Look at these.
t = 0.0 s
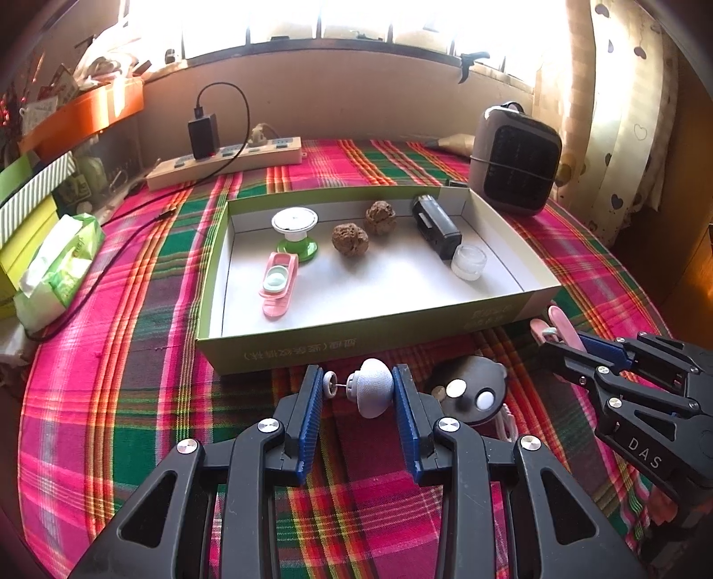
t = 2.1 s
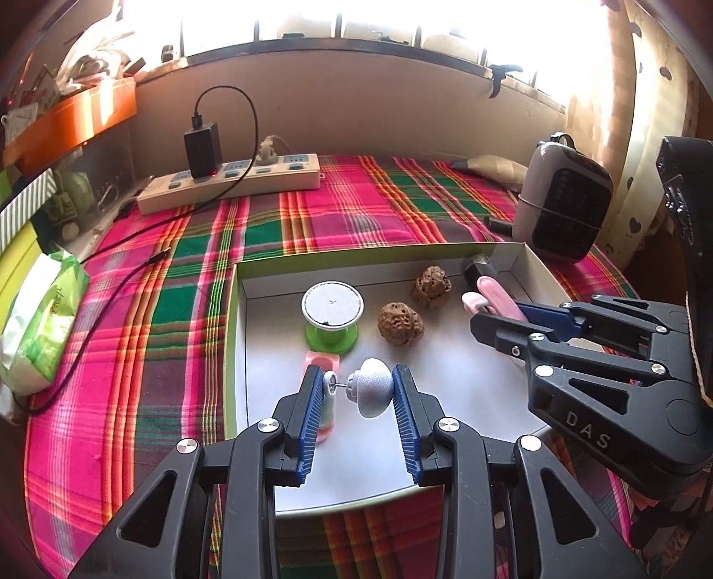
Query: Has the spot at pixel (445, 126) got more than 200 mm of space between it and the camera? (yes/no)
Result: yes
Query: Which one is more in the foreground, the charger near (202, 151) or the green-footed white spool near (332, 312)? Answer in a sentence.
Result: That's the green-footed white spool.
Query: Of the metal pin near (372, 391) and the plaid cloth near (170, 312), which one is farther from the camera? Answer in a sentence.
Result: The plaid cloth sits farther back.
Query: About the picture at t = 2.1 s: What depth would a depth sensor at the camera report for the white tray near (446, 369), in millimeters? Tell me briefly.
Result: About 163 mm from the camera.
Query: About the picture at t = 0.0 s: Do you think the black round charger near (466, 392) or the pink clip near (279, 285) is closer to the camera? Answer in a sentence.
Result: The closer one is the black round charger.
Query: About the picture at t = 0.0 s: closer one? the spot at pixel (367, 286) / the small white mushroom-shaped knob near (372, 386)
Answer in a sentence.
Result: The small white mushroom-shaped knob near (372, 386) is nearer.
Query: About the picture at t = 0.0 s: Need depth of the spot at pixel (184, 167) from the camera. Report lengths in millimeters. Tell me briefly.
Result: Somewhere near 313 mm.
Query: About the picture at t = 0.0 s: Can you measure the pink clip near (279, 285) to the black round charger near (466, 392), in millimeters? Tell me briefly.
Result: ~120 mm
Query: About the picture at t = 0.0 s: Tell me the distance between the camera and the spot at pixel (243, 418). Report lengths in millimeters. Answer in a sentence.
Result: Its depth is about 127 mm.
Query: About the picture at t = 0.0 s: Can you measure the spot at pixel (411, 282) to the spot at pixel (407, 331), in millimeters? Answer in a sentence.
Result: My estimate is 63 mm.
